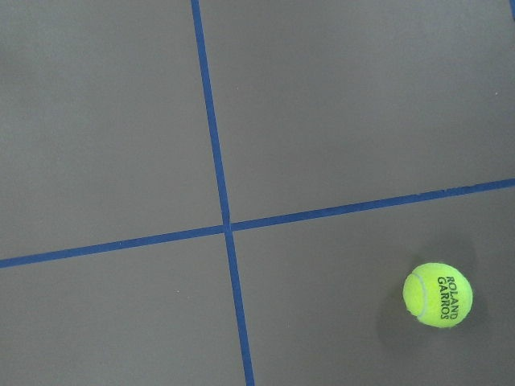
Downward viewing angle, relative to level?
85 degrees
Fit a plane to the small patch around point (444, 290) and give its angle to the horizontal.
19 degrees
